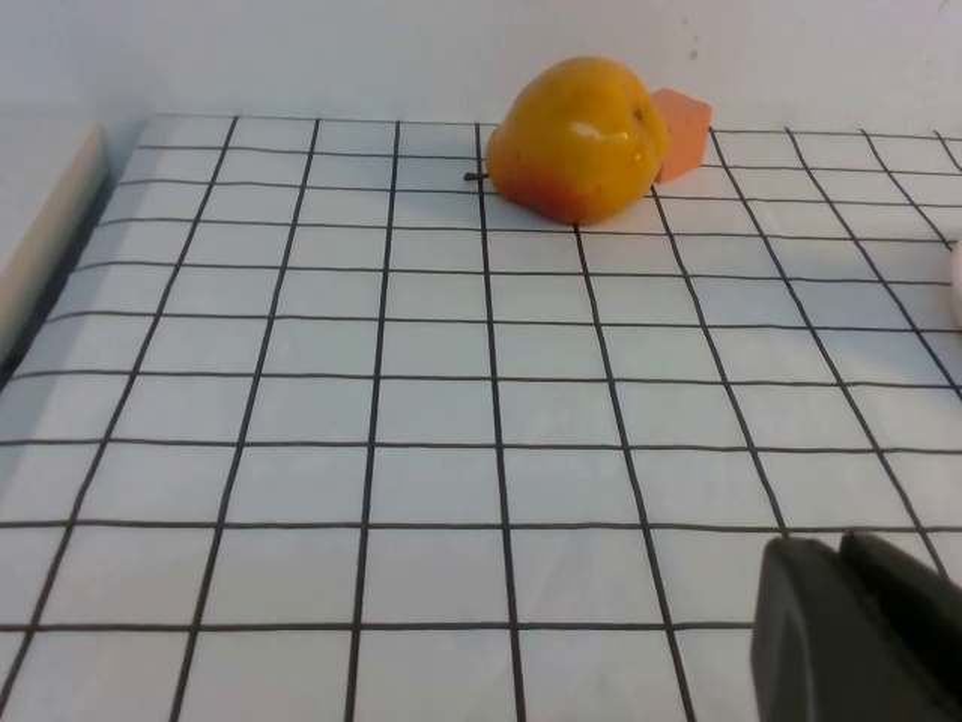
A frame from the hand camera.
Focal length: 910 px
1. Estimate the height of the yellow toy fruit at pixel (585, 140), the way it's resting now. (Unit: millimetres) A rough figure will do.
76 mm
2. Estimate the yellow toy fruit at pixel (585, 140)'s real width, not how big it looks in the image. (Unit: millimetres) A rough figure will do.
81 mm
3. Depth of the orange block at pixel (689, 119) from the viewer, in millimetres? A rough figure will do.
512 mm
